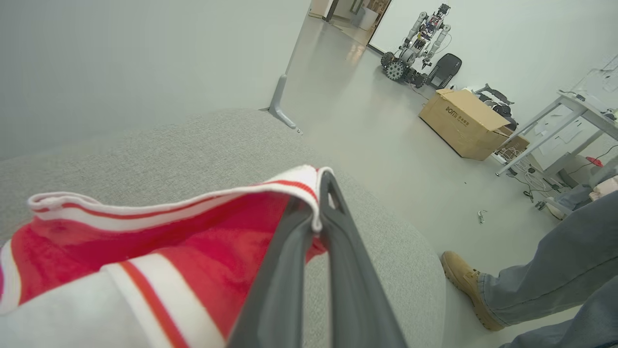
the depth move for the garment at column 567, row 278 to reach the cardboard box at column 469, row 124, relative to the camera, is farther
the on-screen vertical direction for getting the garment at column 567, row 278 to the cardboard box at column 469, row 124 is up
